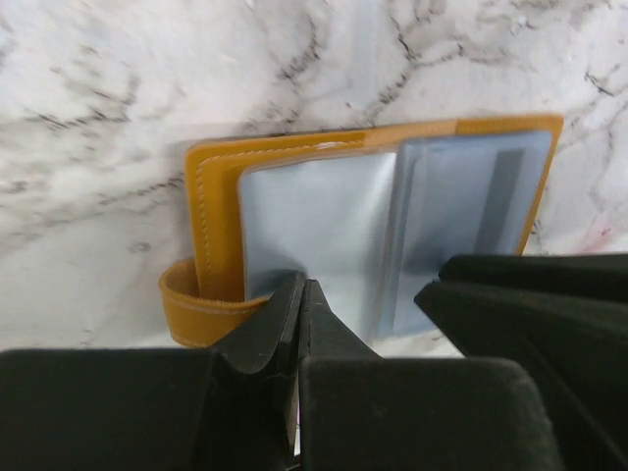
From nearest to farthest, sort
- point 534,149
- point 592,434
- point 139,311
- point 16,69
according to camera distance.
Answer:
1. point 16,69
2. point 592,434
3. point 139,311
4. point 534,149

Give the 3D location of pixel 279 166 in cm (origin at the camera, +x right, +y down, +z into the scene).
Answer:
(-1.2, -2.4, 12.6)

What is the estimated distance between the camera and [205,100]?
0.110 m

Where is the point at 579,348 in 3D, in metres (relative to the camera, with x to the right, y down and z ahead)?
(0.074, 0.031, 0.108)

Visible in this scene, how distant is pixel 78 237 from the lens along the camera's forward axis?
0.115m

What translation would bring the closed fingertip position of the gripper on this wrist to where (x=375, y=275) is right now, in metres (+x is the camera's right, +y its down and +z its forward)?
(0.032, -0.004, 0.017)

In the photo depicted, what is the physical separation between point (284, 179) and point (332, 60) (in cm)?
4.0

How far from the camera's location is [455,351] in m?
0.230

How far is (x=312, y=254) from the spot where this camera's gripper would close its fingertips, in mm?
14

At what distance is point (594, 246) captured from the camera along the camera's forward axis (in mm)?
234

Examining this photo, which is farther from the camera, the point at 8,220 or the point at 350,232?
the point at 350,232

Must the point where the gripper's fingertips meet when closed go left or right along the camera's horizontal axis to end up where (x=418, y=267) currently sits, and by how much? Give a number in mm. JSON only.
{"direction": "right", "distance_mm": 51}

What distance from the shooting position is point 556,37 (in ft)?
0.483

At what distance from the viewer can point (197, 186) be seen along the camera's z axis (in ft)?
0.388

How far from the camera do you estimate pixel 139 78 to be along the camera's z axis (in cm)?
10.1

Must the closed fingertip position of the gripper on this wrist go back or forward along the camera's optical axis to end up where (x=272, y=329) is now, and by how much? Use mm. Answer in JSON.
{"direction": "back", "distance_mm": 57}

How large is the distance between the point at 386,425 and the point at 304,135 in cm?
10.8

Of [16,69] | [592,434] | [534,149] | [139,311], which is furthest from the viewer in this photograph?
[534,149]

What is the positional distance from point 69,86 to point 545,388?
16.0 centimetres

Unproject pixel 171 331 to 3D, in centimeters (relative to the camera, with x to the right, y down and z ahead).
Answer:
(-4.9, 3.1, 13.0)

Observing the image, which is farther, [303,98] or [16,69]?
[303,98]

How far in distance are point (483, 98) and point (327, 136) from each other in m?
0.067

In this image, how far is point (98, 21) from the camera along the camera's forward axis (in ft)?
0.303

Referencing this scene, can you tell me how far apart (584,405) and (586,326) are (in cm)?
2.5

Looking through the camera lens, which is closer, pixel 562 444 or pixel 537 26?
pixel 562 444

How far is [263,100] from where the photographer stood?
0.116m

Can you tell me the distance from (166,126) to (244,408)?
0.289 ft
